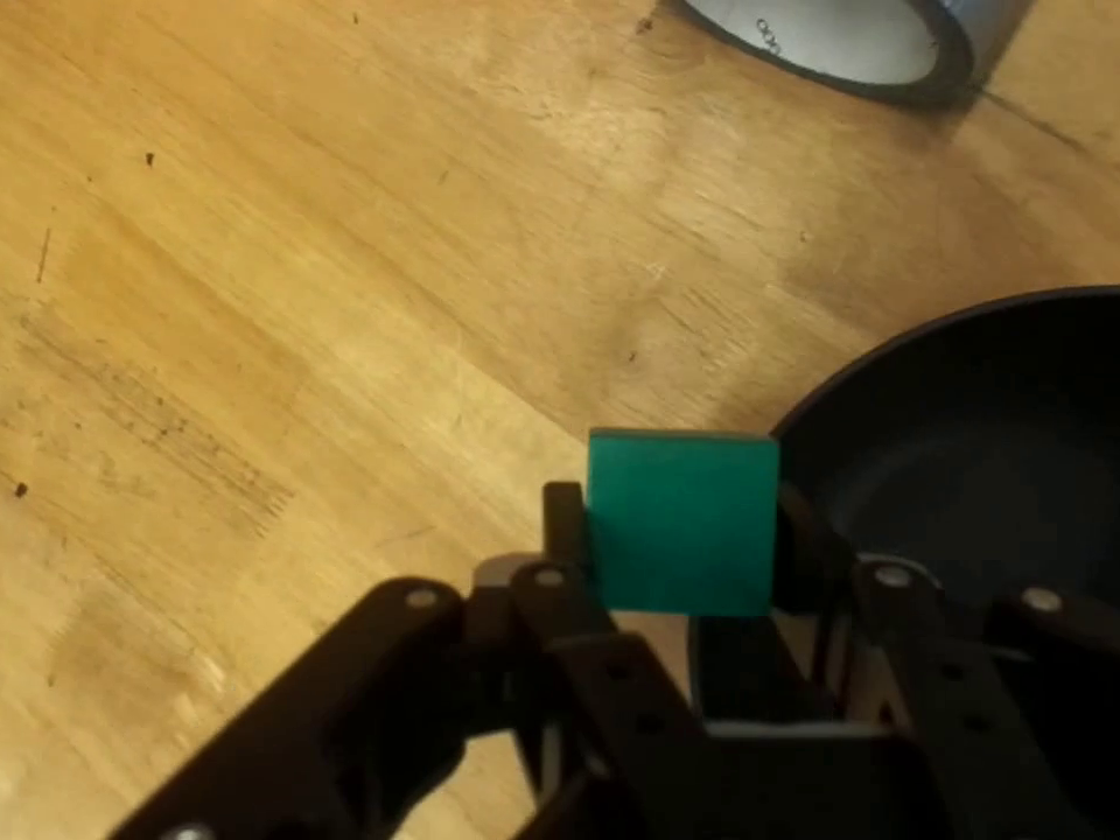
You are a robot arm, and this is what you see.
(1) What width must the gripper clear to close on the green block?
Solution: 3.2 centimeters
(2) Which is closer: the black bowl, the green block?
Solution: the green block
